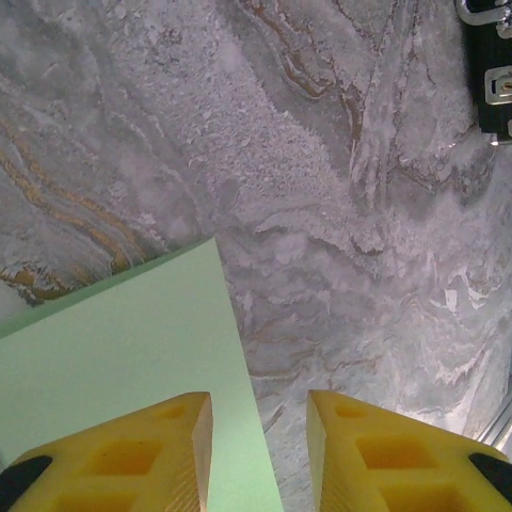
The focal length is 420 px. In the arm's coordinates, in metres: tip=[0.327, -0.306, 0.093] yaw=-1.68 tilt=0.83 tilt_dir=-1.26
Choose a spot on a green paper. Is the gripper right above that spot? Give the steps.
Green paper: at (145, 336)
Where the gripper would land: (112, 340)
Error right in the picture ≈ 0.012 m
Error up in the picture ≈ -0.003 m
Picture right, in the arm's axes = (cos(yaw), sin(yaw)) = (cos(-1.68), sin(-1.68)) = (-0.109, -0.994)
Picture up, in the arm's axes = (-sin(yaw), cos(yaw)) = (0.994, -0.109)
Move = error right · picture right + error up · picture up = 0.012 · (-0.109, -0.994) + (-0.003) · (0.994, -0.109) = (-0.004, -0.012) m
New position = tip + move = (0.327, -0.306) + (-0.004, -0.012) = (0.323, -0.318) m
Length of the move = √((-0.004)² + (-0.012)²) = 0.013 m
Lined up (within 0.02 m)? 0.013 < 0.02, so yes
